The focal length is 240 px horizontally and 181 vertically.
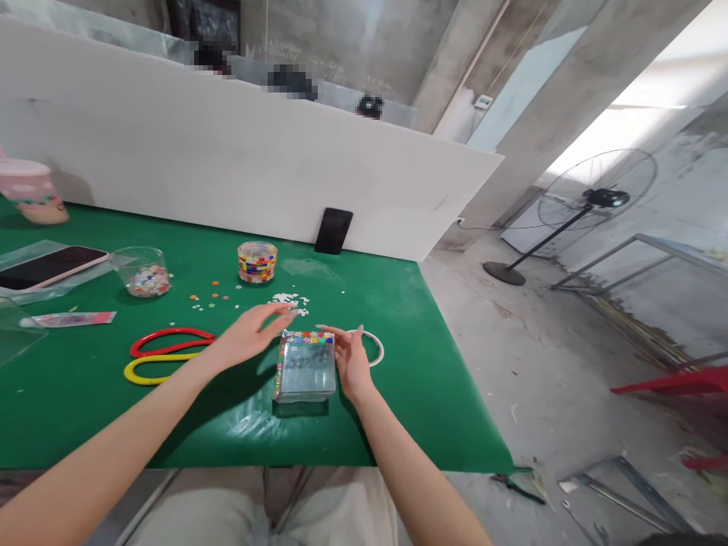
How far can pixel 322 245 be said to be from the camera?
0.66 meters

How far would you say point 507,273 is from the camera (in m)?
2.59

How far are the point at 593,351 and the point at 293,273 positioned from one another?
2.36 meters

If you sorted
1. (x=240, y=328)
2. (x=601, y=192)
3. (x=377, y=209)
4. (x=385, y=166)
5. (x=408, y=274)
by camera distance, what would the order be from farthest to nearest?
(x=601, y=192), (x=408, y=274), (x=377, y=209), (x=385, y=166), (x=240, y=328)

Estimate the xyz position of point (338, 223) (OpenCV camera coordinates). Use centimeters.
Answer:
(-7.0, -17.5, 62.8)

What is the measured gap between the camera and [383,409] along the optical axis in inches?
12.38

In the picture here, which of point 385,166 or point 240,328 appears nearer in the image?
point 240,328

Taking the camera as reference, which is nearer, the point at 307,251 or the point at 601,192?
the point at 307,251

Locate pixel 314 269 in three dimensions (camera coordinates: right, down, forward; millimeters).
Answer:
(-128, -13, 600)

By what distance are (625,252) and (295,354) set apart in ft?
12.46

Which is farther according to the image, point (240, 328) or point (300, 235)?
point (300, 235)

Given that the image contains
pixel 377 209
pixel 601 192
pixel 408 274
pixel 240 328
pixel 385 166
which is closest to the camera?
pixel 240 328

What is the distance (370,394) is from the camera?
0.32 metres

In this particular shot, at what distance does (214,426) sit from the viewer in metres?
0.28

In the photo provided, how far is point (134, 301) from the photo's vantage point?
39.0 centimetres

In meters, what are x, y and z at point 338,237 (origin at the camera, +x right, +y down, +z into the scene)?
(-0.074, -0.131, 0.659)

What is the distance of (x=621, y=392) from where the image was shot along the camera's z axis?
154.3 centimetres

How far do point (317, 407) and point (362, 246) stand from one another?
50.8cm

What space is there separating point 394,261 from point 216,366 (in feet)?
1.91

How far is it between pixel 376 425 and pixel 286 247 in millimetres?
535

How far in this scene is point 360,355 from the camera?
13.38 inches

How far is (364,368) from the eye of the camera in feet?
1.10

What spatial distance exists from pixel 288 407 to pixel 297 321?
0.18 meters
